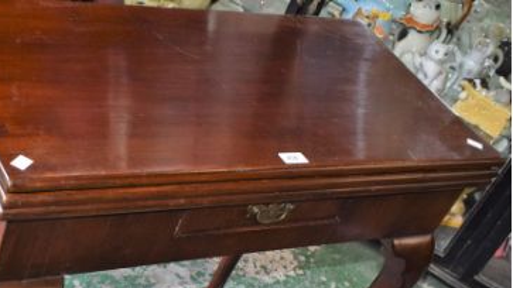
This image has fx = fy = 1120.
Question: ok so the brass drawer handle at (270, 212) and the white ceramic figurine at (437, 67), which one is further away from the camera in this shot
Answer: white ceramic figurine

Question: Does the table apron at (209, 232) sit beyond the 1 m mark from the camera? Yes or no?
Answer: yes

